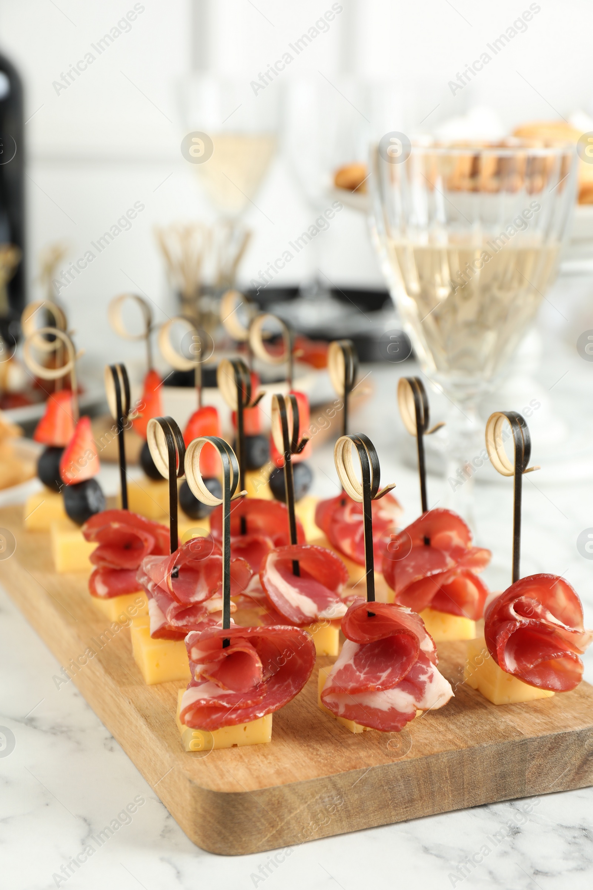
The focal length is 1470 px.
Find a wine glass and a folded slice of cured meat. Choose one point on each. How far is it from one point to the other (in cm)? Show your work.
Wine glass: pixel (469, 263), depth: about 56.0 cm
Folded slice of cured meat: pixel (244, 673), depth: about 44.2 cm
Difference across the image: about 16.0 cm
Depth difference = 56.0 - 44.2 = 11.8 cm
Total distance = sqrt(difference across the image^2 + depth difference^2) = sqrt(16.0^2 + 11.8^2) = 19.9 cm
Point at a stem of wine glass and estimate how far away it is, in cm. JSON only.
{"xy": [463, 458], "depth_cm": 58.6}
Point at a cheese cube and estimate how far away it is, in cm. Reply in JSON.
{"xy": [223, 733], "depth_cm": 43.9}
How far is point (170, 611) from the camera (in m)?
0.469
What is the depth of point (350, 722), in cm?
45.0
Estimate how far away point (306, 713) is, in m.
0.460
